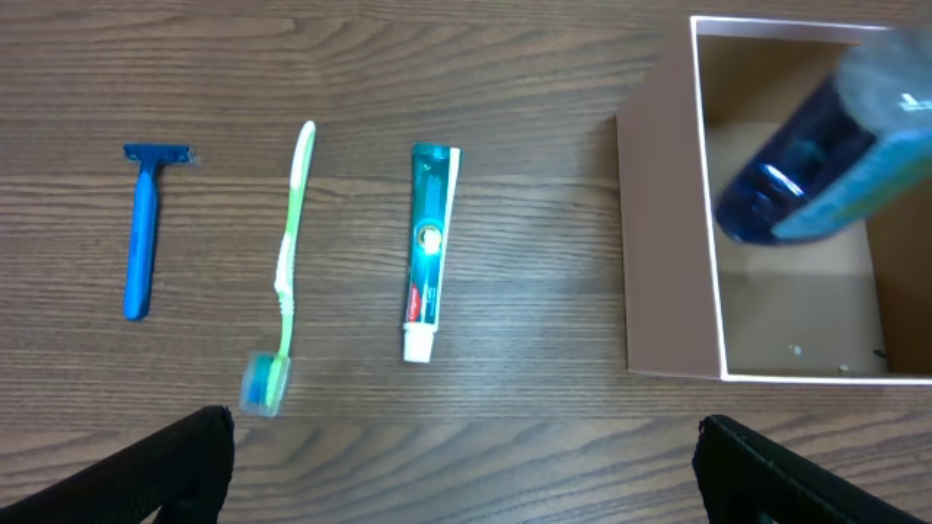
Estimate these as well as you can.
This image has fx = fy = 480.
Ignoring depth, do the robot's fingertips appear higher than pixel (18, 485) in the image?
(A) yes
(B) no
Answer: (A) yes
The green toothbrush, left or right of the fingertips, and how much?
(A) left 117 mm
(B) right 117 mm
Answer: (A) left 117 mm
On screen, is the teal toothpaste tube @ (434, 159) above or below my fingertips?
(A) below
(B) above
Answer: (B) above
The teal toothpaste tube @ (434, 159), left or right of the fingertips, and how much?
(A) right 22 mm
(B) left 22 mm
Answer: (B) left 22 mm
